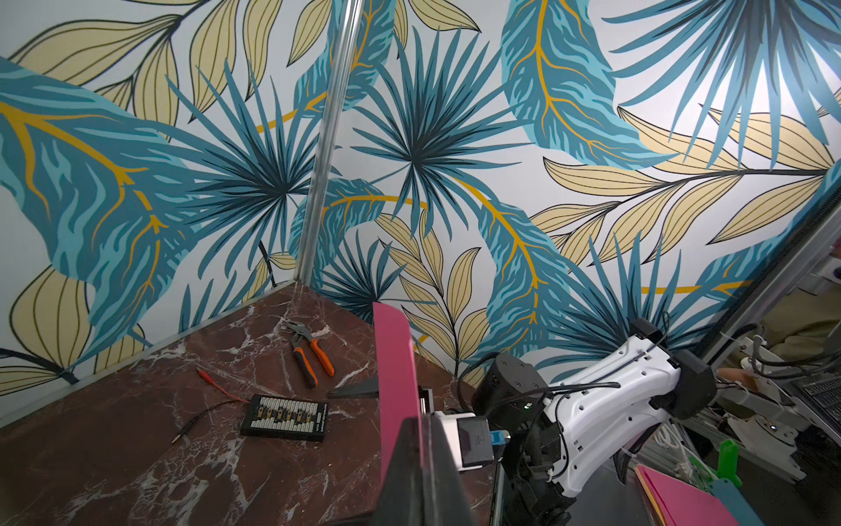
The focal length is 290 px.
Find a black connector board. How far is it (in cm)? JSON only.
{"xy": [290, 419], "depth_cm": 55.2}
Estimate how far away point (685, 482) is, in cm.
75.8
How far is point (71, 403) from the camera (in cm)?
46.7
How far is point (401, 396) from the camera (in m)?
0.093
